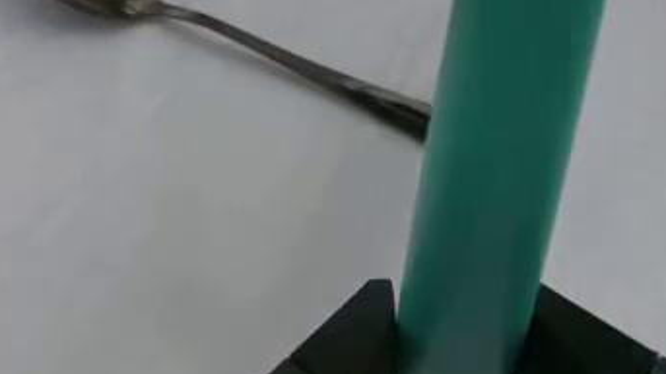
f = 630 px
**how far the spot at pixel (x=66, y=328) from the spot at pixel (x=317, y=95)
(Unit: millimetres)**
About 123 mm

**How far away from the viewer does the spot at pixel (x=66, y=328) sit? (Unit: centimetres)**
About 18.9 cm

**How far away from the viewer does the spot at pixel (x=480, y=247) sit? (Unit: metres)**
About 0.080 m

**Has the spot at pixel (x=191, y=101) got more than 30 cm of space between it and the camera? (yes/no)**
No

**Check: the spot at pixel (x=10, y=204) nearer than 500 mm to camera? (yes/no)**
Yes

